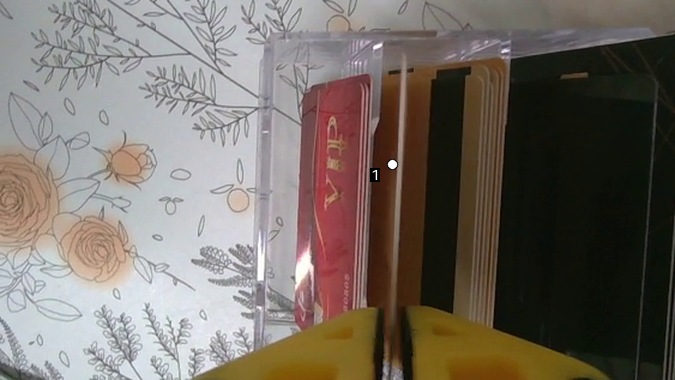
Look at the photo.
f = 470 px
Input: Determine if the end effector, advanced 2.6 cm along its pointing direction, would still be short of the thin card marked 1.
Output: Yes.
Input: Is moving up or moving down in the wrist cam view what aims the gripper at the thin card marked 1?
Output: Up.
